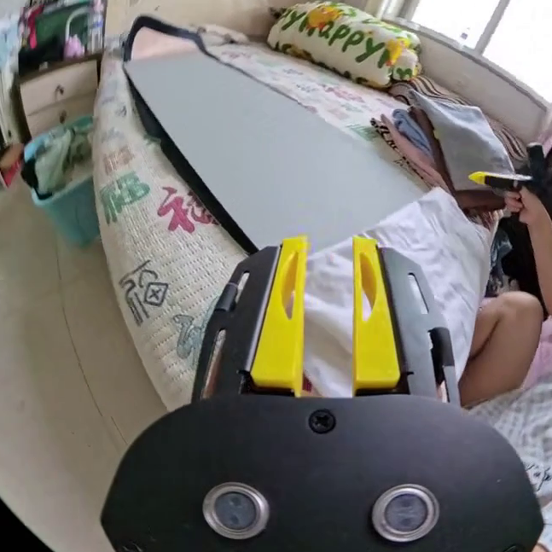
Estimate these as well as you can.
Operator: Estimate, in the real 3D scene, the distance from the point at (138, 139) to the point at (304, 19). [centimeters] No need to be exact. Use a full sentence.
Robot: A straight line from the point at (138, 139) to the point at (304, 19) would be 154 centimetres long.
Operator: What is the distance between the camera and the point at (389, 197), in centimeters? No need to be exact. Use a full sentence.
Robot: The photo places the point at (389, 197) at a depth of 43 centimetres.
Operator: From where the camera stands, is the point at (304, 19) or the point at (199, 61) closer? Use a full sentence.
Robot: The point at (304, 19) and the point at (199, 61) differ in depth, and the closer of them is the point at (199, 61).
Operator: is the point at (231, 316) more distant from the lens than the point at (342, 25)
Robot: no
